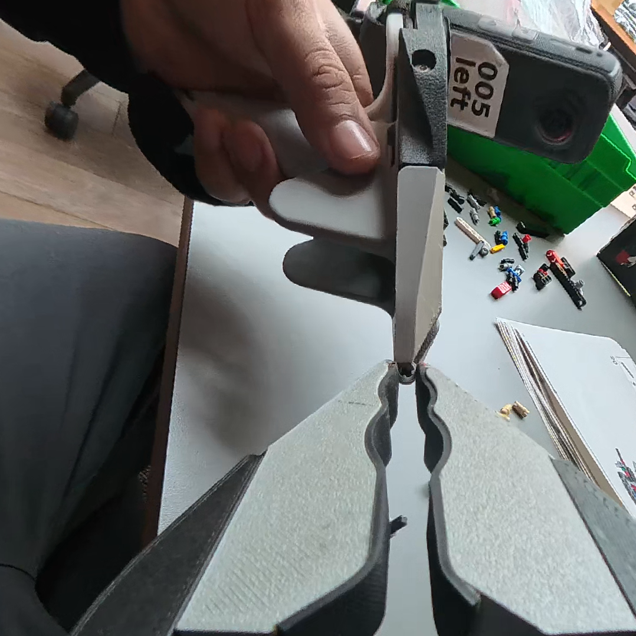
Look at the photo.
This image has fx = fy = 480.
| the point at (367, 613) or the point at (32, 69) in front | the point at (367, 613) |
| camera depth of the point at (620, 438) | 0.332 metres |
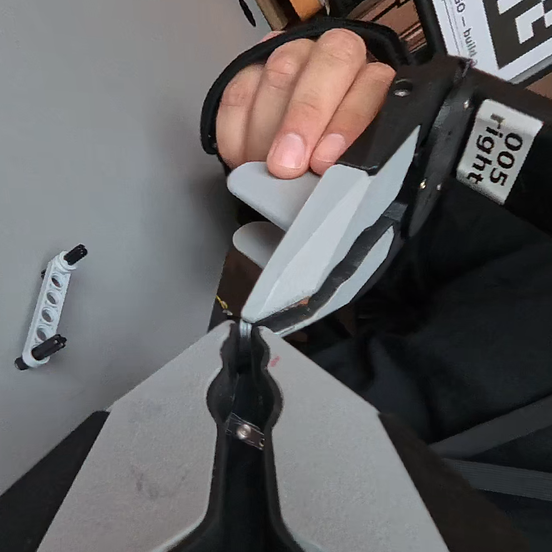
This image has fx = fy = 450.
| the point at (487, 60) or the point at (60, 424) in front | the point at (60, 424) |
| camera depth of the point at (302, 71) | 0.214 metres |
